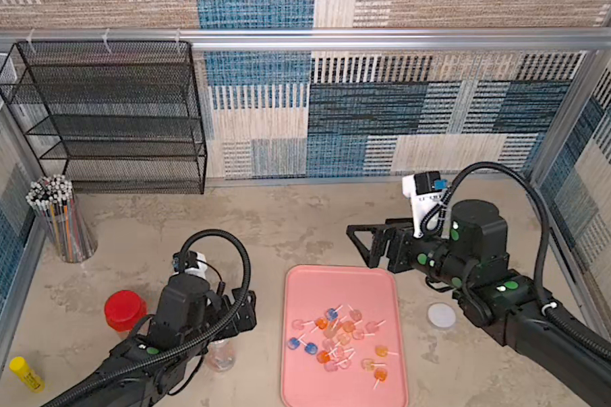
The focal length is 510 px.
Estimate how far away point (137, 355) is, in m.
0.629
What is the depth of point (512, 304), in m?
0.597
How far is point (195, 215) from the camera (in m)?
1.178
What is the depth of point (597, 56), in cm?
99.2
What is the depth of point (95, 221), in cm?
117.2
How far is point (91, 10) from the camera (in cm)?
93.0
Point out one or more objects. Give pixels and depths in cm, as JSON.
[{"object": "white jar lid", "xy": [439, 315], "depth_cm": 99.8}, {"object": "pile of lollipop candies", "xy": [338, 337], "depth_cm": 96.8}, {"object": "black wire shelf rack", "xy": [107, 116], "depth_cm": 112.5}, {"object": "cup of coloured pencils", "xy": [54, 195], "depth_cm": 95.9}, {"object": "yellow lid jar", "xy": [19, 364], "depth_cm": 84.6}]
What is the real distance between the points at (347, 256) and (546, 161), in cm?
55.3
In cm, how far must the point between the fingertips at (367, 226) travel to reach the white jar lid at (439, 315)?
29.9
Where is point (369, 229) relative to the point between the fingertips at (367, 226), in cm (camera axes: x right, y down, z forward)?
-1.3, 0.5, -8.2
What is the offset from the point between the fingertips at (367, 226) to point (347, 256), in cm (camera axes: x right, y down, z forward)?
0.8, 6.1, 27.5
